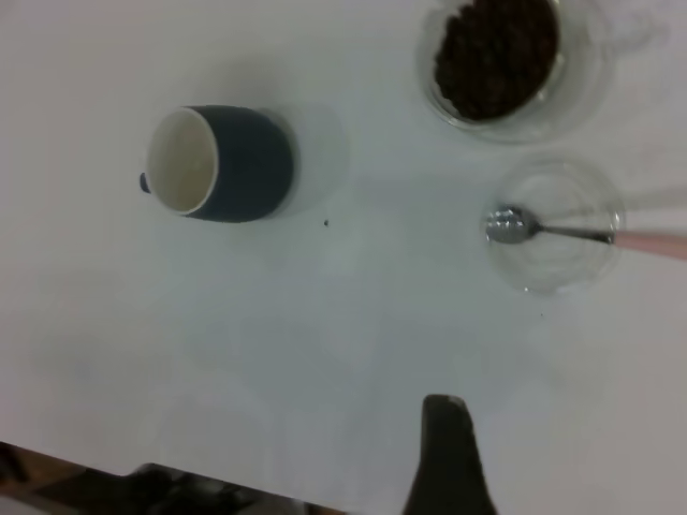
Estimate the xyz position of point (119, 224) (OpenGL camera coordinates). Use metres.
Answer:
(-0.224, 0.040, -0.676)

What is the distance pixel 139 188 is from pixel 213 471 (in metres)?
0.287

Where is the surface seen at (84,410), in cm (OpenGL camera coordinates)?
(-28.6, -16.6, -74.3)

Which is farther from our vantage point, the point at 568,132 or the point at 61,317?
the point at 61,317

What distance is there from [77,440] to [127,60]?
0.427 m

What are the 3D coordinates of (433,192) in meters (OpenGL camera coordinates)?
(0.069, 0.051, -0.470)

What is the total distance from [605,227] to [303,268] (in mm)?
239

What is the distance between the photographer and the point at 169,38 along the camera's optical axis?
612 millimetres

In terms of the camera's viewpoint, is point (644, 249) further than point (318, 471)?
No

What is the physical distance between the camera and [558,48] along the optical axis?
35.4cm

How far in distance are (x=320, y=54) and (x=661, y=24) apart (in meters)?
0.244

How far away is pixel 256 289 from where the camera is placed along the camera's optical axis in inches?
22.65

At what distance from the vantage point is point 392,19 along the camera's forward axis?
480 mm

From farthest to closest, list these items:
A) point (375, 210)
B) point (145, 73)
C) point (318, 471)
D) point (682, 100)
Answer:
point (145, 73) > point (318, 471) > point (375, 210) > point (682, 100)

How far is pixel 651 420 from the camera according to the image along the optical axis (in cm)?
39.9

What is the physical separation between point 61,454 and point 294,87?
53.0cm

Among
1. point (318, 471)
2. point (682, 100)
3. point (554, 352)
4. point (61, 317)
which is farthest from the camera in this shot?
point (61, 317)

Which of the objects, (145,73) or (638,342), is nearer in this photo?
(638,342)

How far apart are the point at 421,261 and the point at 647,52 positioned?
0.642ft

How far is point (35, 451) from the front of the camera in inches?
31.84

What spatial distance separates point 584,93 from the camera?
1.339ft

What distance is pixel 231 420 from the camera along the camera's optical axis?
0.608 meters

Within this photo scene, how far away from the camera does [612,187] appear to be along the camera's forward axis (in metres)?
0.403
